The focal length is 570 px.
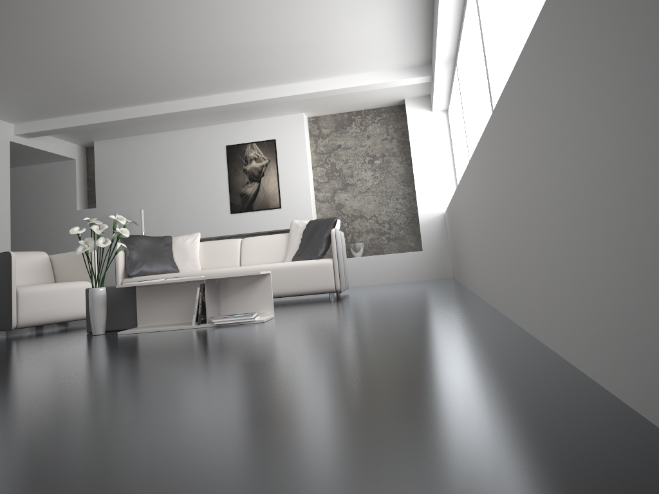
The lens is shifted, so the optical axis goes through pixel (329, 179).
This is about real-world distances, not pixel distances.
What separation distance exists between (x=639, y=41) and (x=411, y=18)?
4.63m

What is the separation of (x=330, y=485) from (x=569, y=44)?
94 cm

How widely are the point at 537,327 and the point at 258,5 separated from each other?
3660mm

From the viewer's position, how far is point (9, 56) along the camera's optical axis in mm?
5249

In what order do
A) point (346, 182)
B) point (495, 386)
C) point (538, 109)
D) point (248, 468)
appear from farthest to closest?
point (346, 182) > point (538, 109) > point (495, 386) > point (248, 468)

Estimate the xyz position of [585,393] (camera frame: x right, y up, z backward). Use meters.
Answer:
(0.53, -0.45, -1.18)

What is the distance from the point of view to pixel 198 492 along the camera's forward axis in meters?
0.84

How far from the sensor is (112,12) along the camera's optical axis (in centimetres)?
460

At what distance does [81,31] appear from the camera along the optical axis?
4.89 m

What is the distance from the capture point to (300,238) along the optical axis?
19.6ft

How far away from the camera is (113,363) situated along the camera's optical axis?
2.34 metres

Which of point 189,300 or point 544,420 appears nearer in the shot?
point 544,420

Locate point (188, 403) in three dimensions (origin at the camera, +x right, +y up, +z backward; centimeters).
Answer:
(-36, -57, -145)

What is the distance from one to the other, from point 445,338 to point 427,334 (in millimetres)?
161

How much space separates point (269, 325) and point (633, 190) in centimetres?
270

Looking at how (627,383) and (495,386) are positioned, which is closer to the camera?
(627,383)

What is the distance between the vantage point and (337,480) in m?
0.84

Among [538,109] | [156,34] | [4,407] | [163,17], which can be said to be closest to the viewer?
[538,109]

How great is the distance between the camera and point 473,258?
407cm

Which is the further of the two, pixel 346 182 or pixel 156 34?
pixel 346 182

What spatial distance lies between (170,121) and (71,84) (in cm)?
187

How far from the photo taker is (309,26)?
5.23 meters

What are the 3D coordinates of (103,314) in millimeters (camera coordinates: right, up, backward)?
(-1522, -915, -3814)
